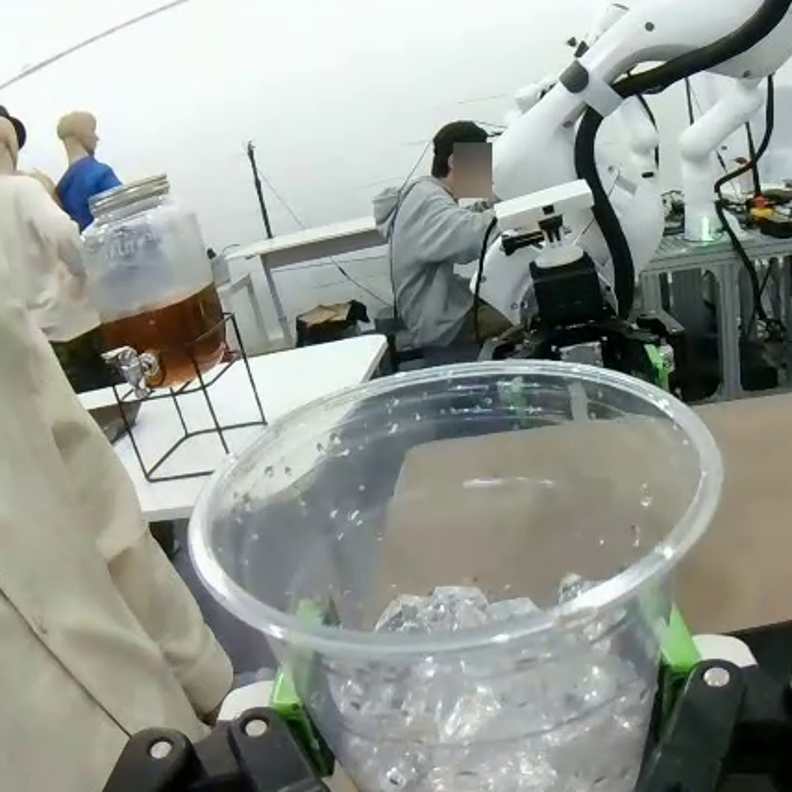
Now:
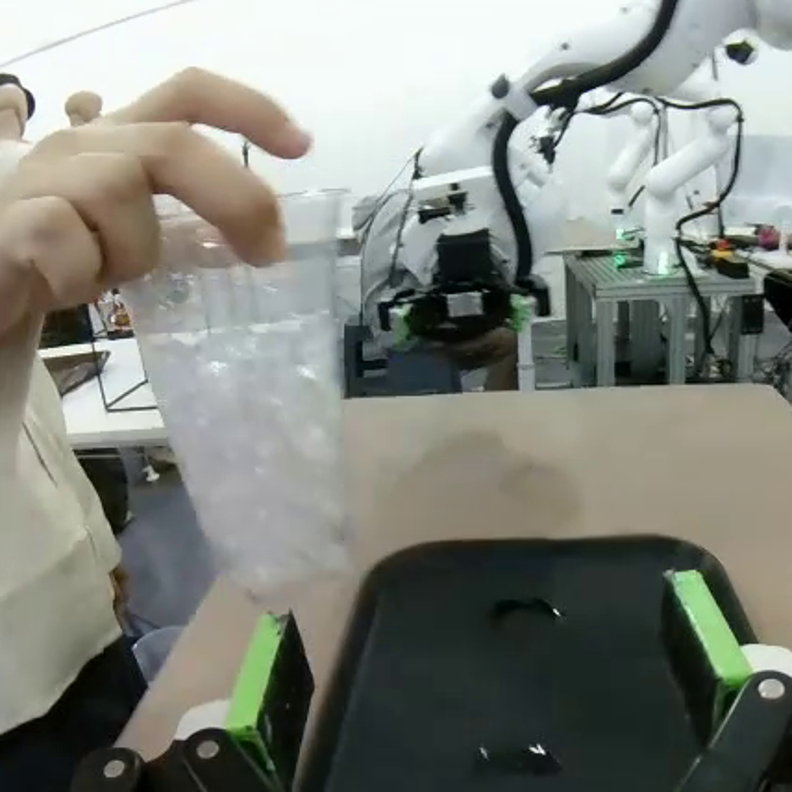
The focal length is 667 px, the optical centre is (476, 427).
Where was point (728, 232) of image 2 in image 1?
[763, 188]
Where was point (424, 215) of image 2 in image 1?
[510, 244]
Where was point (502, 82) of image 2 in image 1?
[578, 74]
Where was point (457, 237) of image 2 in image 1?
[556, 270]
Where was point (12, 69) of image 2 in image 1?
out of view
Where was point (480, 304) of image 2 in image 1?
[599, 355]
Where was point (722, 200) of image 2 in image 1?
[759, 157]
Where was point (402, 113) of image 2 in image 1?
[409, 96]
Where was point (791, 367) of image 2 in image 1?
out of view
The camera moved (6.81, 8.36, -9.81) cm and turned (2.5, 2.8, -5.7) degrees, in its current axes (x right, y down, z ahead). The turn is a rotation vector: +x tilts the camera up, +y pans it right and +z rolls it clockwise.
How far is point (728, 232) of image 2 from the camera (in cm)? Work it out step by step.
Same point in image 1: (763, 188)
Lens distortion: too large to triangulate
Estimated depth ≈ 272.2 cm
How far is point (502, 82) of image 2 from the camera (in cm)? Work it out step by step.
Same point in image 1: (578, 74)
Lens distortion: too large to triangulate
Estimated depth ≈ 64.8 cm
